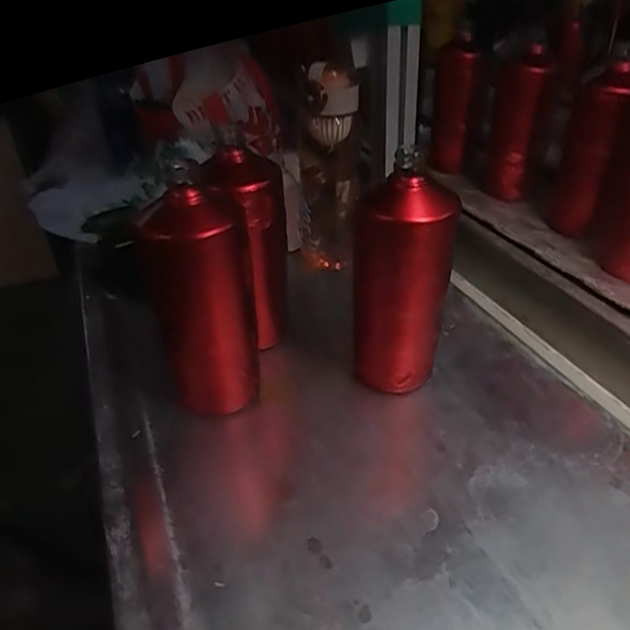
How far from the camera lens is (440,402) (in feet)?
1.657

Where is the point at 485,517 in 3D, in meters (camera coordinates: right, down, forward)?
(0.127, 0.151, 0.403)

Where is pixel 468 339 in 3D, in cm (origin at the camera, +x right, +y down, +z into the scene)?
(16.7, 2.6, 59.0)

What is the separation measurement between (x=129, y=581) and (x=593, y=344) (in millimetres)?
502

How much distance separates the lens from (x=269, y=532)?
1.299ft

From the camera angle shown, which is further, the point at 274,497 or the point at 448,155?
the point at 448,155

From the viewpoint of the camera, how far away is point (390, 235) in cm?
44.6

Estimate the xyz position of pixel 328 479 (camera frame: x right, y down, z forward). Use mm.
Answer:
(11, 132, 433)

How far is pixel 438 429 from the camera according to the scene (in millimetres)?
475

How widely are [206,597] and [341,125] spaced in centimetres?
56.1

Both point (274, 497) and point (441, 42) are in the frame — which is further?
point (441, 42)

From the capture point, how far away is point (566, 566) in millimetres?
370

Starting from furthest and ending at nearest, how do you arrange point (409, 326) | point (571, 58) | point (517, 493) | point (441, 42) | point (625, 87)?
point (441, 42), point (571, 58), point (625, 87), point (409, 326), point (517, 493)

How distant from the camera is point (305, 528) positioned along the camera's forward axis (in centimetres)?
39.6

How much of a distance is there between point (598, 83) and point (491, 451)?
498 millimetres

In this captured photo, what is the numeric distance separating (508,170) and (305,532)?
66.4 centimetres

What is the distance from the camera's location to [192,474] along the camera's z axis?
0.450 meters

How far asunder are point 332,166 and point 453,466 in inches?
18.30

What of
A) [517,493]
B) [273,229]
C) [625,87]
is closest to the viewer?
[517,493]

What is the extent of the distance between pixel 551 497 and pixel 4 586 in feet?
4.038

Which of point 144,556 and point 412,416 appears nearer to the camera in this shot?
point 144,556

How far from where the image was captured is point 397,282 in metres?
0.466

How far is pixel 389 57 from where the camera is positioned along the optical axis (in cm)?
66.7
